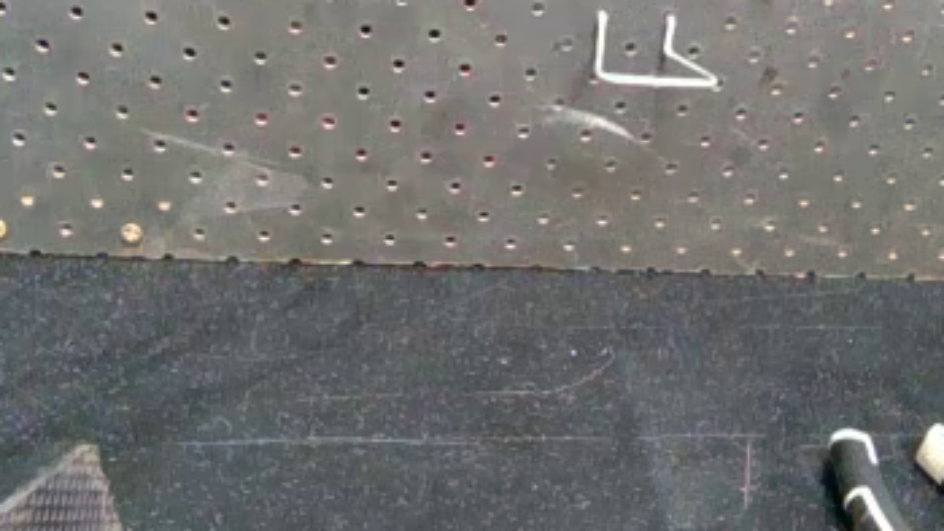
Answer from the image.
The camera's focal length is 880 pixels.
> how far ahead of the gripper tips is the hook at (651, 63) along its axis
Still 26.5cm.
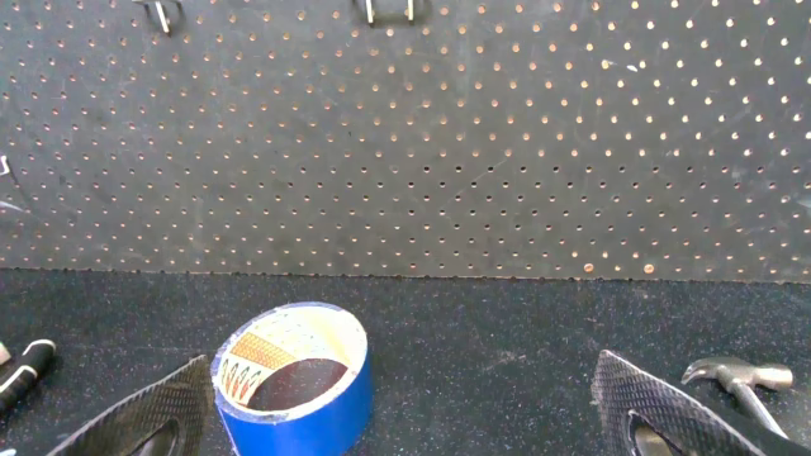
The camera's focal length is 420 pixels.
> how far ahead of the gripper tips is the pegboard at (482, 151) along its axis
Still 24.9cm.
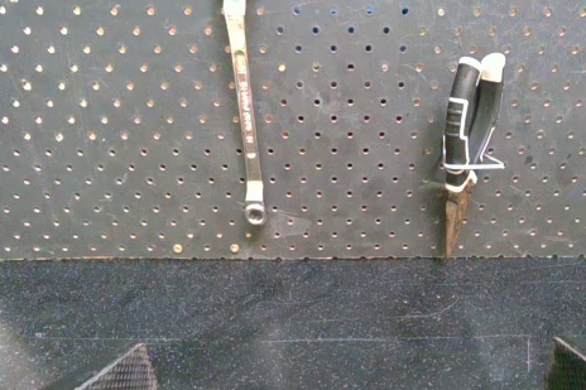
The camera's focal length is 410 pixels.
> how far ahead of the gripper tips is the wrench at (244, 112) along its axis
Still 23.9cm.
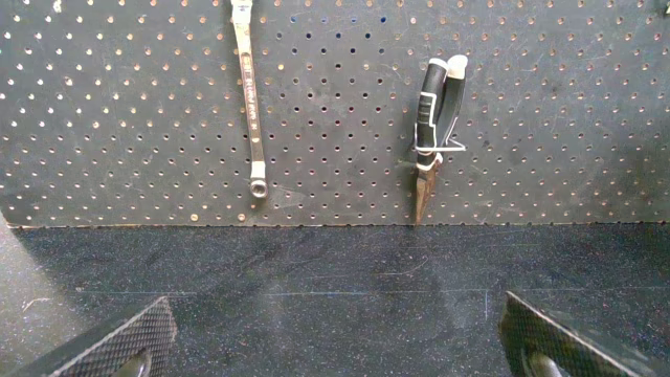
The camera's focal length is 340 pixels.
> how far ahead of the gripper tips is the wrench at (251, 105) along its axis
Still 23.8cm.
